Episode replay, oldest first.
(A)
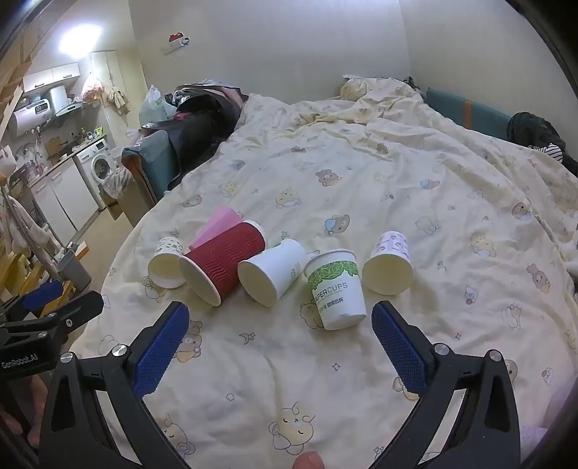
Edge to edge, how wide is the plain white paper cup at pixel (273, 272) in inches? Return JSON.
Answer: {"answer_in": 2.3}
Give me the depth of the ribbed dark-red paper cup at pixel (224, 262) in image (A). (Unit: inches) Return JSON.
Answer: {"answer_in": 11.5}
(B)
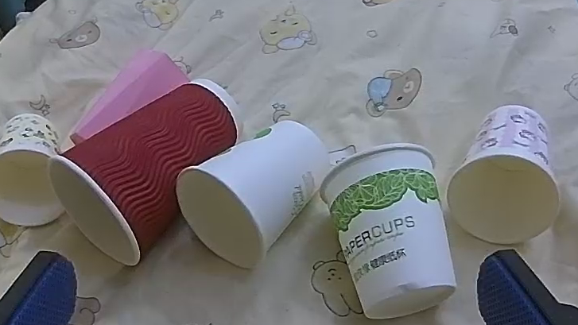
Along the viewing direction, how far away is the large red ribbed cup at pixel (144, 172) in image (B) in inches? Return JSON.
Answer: {"answer_in": 11.5}
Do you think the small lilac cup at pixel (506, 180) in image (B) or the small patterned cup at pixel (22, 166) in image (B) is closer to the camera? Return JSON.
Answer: {"answer": "small lilac cup"}
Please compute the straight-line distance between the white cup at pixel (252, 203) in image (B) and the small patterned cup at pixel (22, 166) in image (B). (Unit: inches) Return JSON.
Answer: {"answer_in": 7.0}
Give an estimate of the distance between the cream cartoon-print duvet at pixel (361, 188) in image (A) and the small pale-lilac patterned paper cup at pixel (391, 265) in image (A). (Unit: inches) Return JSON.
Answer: {"answer_in": 9.9}
